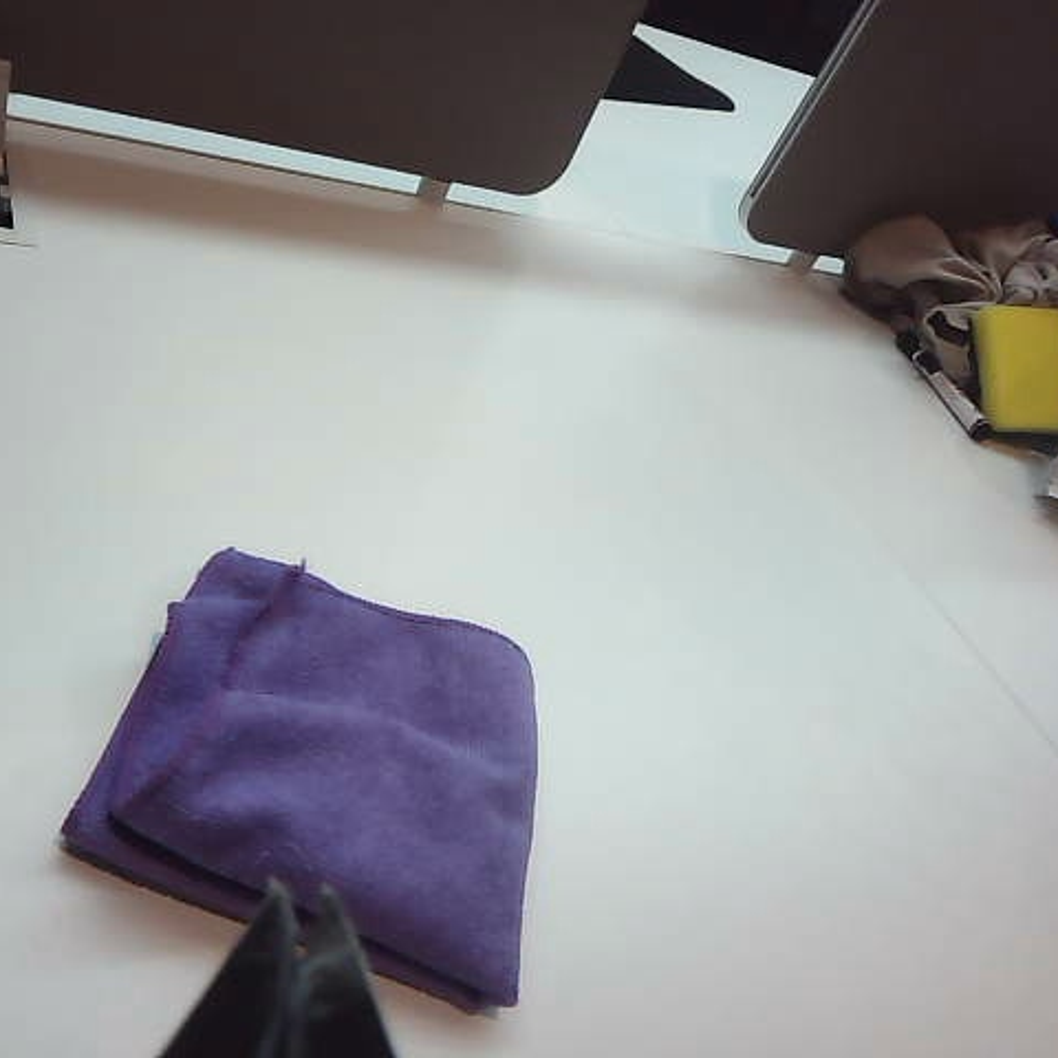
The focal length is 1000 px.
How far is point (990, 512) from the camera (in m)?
0.727
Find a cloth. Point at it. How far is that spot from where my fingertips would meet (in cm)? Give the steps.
Where the fingertips would meet: at (300, 932), depth ~ 9.5 cm
Cloth: at (314, 737), depth ~ 34.1 cm
Ahead = object depth - fingertip depth = 34.1 - 9.5 = 24.6 cm
Right of the fingertips ~ -1.9 cm
Down from the fingertips ~ 3.2 cm
Total distance = sqrt(ahead**2 + right**2 + down**2) = sqrt(24.6**2 + (-1.9)**2 + 3.2**2) = 24.9 cm
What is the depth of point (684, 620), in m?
0.517
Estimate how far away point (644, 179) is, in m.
0.997
